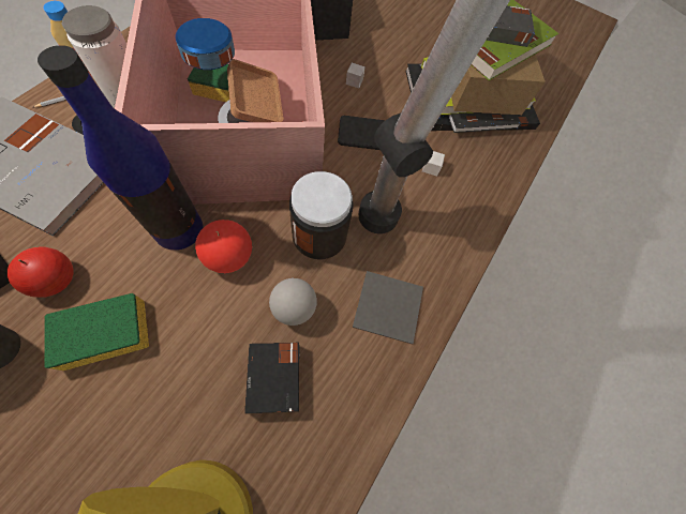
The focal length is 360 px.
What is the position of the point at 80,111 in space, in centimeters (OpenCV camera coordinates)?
(-24.3, -13.5, 32.9)

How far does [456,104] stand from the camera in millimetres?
651

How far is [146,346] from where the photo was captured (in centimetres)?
48.7

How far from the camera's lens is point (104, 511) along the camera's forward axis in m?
0.252

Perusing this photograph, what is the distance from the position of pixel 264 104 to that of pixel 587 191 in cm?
161.4

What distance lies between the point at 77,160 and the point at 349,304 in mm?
502

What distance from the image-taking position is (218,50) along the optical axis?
1.781ft

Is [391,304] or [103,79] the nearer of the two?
[391,304]

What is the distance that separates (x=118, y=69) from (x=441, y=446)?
1274mm

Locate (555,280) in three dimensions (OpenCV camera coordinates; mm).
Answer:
(852, 92, 1423)

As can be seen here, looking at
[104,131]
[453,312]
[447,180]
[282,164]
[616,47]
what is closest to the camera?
[104,131]

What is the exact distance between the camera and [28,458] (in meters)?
0.431

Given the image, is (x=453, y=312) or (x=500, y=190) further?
(x=500, y=190)

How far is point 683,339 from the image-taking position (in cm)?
136.7

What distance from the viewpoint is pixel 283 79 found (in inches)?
28.27

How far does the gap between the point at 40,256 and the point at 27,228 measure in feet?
0.405

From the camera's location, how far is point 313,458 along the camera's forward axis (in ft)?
1.501
